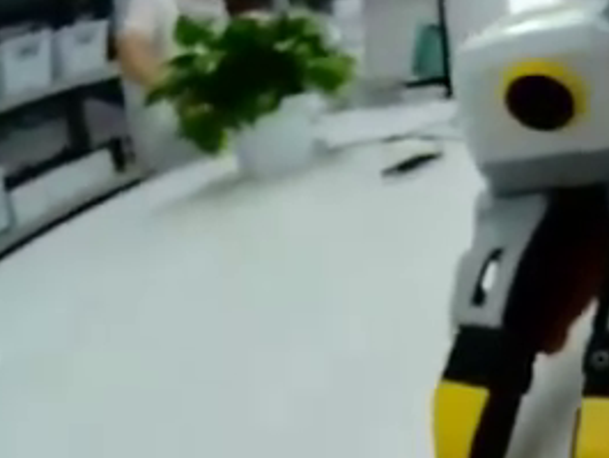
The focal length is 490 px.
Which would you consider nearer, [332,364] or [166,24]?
[332,364]

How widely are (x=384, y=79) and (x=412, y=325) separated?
17.009 ft

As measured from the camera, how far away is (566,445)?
0.490 ft

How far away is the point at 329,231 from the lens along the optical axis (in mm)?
468

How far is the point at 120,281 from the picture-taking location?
494 mm

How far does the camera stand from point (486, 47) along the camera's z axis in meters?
0.142

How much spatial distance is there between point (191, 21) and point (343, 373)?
73.5 centimetres

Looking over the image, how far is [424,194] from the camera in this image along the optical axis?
0.523 metres

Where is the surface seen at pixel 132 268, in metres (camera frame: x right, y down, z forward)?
(-0.198, 0.034, 0.532)

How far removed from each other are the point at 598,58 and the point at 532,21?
0.025m

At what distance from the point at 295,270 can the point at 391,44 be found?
16.679 ft

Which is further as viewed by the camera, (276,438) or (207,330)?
(207,330)

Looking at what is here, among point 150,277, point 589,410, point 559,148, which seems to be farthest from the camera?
point 150,277

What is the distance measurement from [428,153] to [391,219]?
0.320 meters

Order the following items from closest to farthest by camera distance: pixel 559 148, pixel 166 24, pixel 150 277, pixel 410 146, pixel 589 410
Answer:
pixel 589 410 < pixel 559 148 < pixel 150 277 < pixel 410 146 < pixel 166 24

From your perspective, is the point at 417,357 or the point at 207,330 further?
the point at 207,330

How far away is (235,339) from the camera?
0.993ft

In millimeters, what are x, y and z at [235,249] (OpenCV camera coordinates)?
(-69, 18, 485)

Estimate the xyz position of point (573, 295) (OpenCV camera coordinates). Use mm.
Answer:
(107, 25, 173)

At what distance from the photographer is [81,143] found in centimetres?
275.9

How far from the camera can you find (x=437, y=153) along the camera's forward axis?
0.723 metres

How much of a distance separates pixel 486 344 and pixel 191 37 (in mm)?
800

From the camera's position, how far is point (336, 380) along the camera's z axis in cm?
23.3
